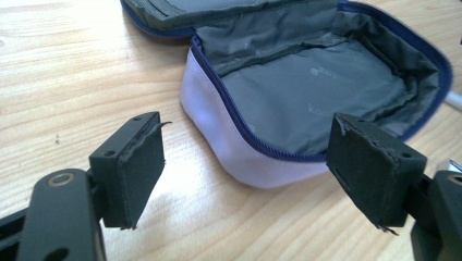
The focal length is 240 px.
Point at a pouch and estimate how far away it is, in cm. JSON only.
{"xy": [295, 61], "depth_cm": 21.2}
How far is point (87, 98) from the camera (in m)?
0.156
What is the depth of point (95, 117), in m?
0.150
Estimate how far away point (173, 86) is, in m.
0.177
